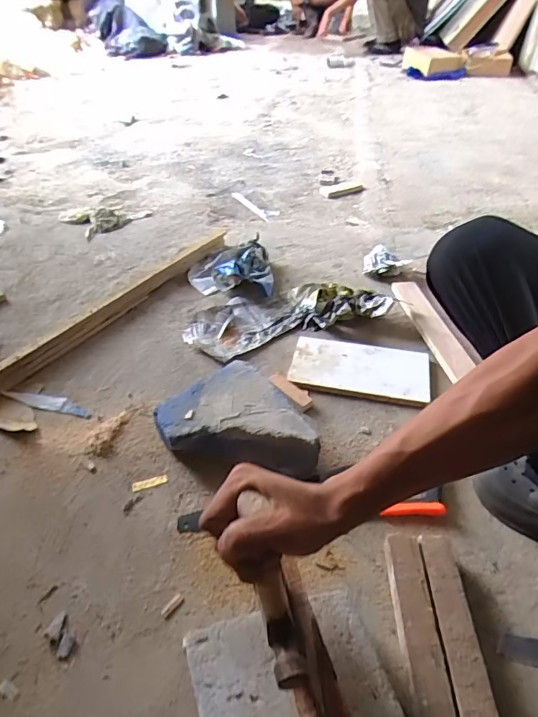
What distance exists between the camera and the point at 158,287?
3.702 ft

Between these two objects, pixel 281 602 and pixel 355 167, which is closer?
pixel 281 602

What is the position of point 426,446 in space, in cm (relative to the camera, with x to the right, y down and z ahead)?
(12.0, 6.7, 34.1)

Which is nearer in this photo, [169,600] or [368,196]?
[169,600]

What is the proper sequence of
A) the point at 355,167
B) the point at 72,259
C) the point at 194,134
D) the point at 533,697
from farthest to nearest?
1. the point at 194,134
2. the point at 355,167
3. the point at 72,259
4. the point at 533,697

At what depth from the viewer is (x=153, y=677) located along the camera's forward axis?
1.779 ft

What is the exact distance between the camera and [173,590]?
61.4 cm

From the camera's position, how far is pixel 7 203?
58.19 inches

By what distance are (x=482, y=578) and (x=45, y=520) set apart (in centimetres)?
65.0

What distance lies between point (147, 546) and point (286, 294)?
65.3cm

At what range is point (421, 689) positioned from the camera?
49.5cm

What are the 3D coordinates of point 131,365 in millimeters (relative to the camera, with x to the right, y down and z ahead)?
(-288, 15, 944)

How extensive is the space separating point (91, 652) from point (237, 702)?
0.216m

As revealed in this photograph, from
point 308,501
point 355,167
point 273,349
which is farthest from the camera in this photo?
point 355,167

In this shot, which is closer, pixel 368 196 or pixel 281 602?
pixel 281 602

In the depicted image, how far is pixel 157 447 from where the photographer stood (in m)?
0.789

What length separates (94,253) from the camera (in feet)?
4.156

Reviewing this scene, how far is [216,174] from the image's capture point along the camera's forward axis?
1.751 meters

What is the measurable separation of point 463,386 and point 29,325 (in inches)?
38.16

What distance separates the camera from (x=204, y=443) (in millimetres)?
727

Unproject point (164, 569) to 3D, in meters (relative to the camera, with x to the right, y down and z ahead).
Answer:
(-0.149, 0.301, 0.635)

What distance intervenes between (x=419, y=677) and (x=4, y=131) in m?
2.401

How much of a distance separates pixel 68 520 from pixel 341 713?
0.479 meters
